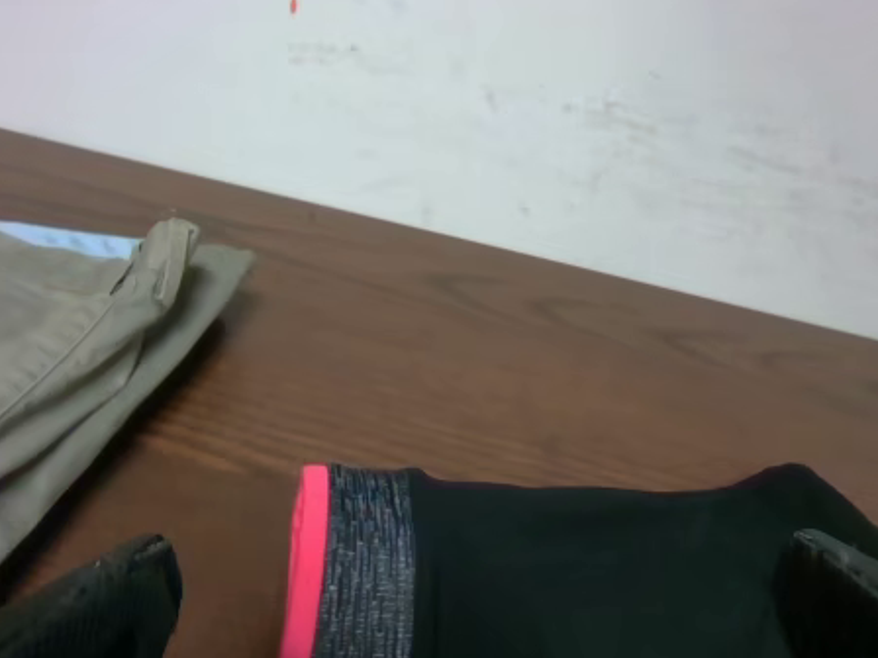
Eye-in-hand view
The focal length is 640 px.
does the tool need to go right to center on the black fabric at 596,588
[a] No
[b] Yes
b
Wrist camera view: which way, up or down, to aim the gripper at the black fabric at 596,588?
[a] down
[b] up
a
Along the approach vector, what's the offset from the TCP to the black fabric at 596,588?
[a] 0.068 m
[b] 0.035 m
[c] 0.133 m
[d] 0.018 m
c
